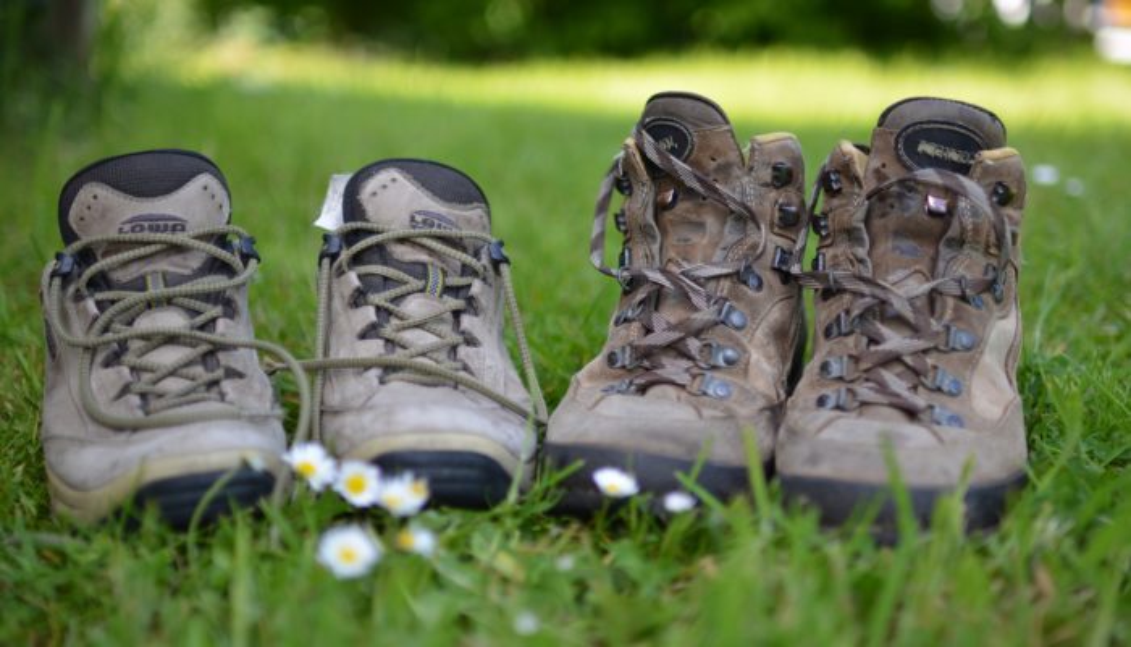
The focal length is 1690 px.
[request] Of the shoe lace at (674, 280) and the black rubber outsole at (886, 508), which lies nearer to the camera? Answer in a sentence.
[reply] The closer one is the black rubber outsole.
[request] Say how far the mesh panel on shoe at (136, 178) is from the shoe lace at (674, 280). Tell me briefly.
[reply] Around 10.5 inches, point to point.
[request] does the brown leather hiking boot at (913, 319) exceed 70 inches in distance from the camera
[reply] no
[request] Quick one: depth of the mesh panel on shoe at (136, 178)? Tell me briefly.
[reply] About 32.1 inches from the camera.
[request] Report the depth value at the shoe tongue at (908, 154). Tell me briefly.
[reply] Maybe 32.3 inches.
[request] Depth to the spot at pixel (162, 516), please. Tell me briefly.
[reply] About 28.2 inches from the camera.
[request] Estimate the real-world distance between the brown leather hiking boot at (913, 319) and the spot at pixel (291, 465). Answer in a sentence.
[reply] My estimate is 11.6 inches.
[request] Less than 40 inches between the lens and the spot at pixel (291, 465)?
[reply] yes
